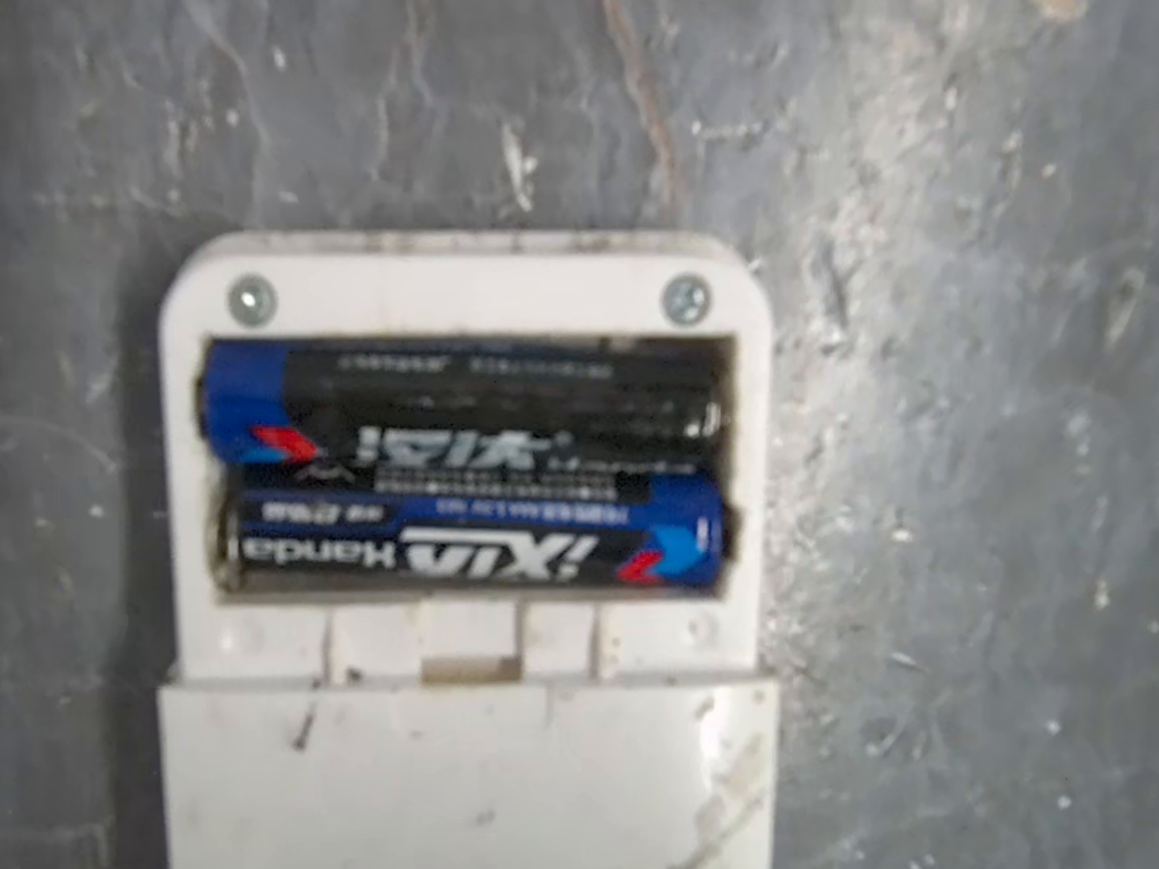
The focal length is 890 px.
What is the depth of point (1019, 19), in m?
0.087
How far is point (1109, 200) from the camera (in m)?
0.092
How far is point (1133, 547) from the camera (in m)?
0.100
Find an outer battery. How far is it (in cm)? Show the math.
Position in the image: (424, 406)
Edge pixels: (201, 407), (721, 407)
Span in pixels = 721 − 201 = 520 px
True span ≈ 4.4 cm
Distance = focal length × true span / span in pixels = 890 × 4.4 / 520 = 7.5 cm
